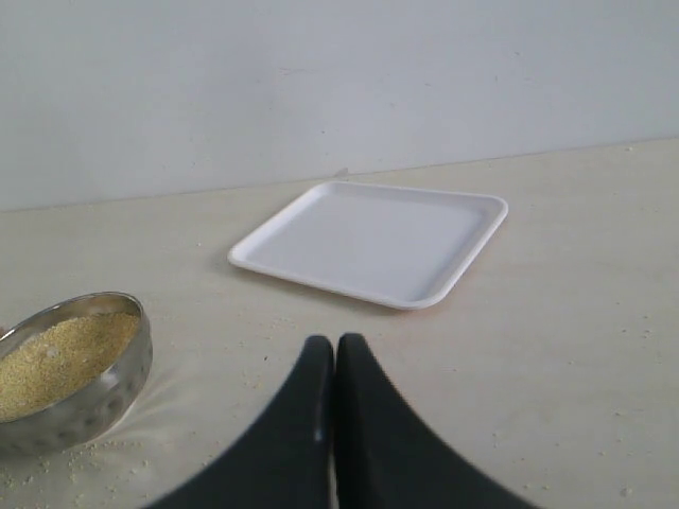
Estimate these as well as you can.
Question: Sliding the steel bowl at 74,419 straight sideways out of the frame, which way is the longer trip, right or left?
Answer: Right.

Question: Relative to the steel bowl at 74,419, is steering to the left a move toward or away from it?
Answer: Toward.

